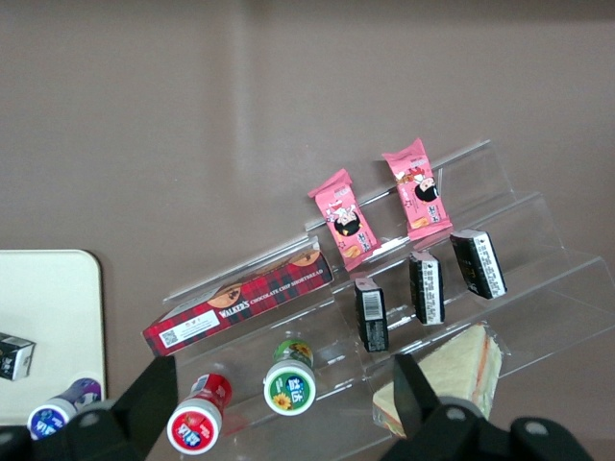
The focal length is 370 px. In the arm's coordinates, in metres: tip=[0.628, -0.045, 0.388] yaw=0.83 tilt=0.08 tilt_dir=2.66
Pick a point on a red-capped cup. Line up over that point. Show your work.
Red-capped cup: pixel (199, 425)
Where the gripper would land: (310, 263)
Gap right in the picture ≈ -0.121 m
Gap up in the picture ≈ -0.164 m
Picture right, in the arm's axes = (cos(yaw), sin(yaw)) = (cos(0.83), sin(0.83)) = (0.675, 0.738)
Picture up, in the arm's axes = (-sin(yaw), cos(yaw)) = (-0.738, 0.675)
Move = gap right · picture right + gap up · picture up = -0.121 · (0.675, 0.738) + (-0.164) · (-0.738, 0.675) = (0.039, -0.200) m
Goal = tip + move = (0.628, -0.045) + (0.039, -0.200) = (0.667, -0.245) m
Length of the move = √(0.039² + (-0.200)²) = 0.204 m
Lined up already (within 0.02 m)? 0.204 ≥ 0.02, so no
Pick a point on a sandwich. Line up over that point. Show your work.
Sandwich: pixel (452, 369)
Where the gripper would land: (310, 263)
Gap right in the picture ≈ 0.142 m
Gap up in the picture ≈ -0.099 m
Picture right, in the arm's axes = (cos(yaw), sin(yaw)) = (cos(0.83), sin(0.83)) = (0.675, 0.738)
Picture up, in the arm's axes = (-sin(yaw), cos(yaw)) = (-0.738, 0.675)
Move = gap right · picture right + gap up · picture up = 0.142 · (0.675, 0.738) + (-0.099) · (-0.738, 0.675) = (0.169, 0.038) m
Goal = tip + move = (0.628, -0.045) + (0.169, 0.038) = (0.797, -0.007) m
Length of the move = √(0.169² + 0.038²) = 0.173 m
Lined up already (within 0.02 m)? 0.173 ≥ 0.02, so no
